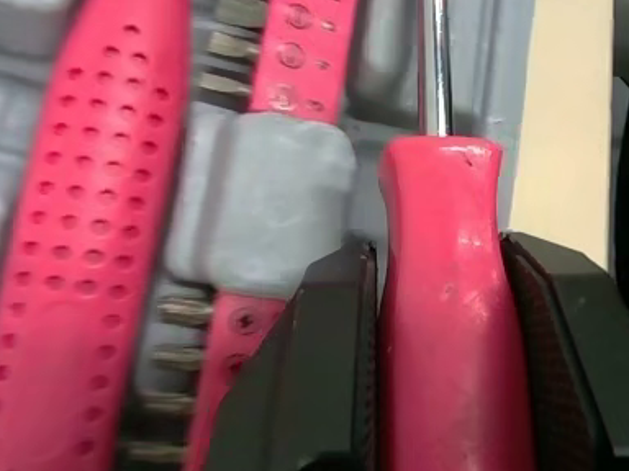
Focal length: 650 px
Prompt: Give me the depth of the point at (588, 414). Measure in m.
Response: The depth is 0.059 m.

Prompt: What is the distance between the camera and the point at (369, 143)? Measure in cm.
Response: 12.9 cm or so.

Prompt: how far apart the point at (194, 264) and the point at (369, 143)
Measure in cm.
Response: I'd say 4.4 cm.

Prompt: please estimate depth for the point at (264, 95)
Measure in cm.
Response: About 11.2 cm from the camera.

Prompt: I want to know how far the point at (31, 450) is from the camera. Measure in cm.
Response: Looks like 9.8 cm.

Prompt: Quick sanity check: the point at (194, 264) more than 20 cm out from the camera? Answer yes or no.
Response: no

